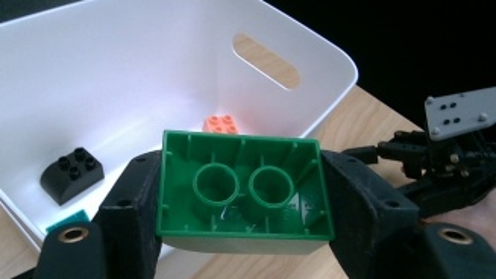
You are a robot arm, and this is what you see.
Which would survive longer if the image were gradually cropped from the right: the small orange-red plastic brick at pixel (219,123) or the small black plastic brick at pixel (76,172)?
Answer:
The small black plastic brick
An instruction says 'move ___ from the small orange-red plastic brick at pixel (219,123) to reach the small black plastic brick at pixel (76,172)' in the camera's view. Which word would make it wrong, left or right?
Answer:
Right
